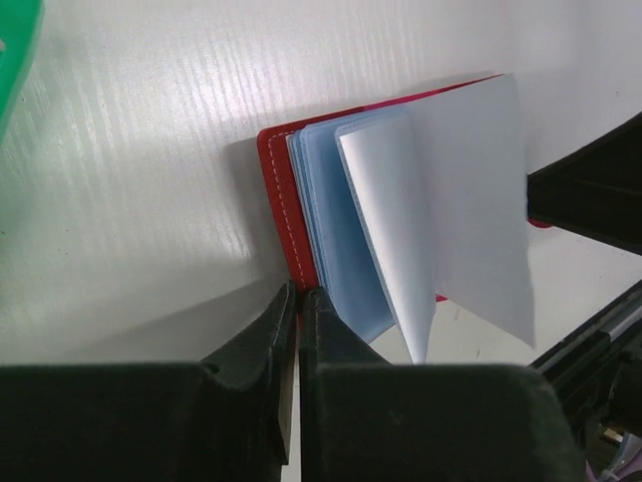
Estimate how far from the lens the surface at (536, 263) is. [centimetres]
approximately 26.4 centimetres
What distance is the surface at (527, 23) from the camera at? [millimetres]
approximately 224 millimetres
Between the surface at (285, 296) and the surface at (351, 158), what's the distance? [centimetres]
approximately 5.2 centimetres
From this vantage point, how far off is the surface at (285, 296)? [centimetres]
approximately 12.8 centimetres
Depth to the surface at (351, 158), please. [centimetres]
approximately 13.5 centimetres
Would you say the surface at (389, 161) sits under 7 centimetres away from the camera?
no
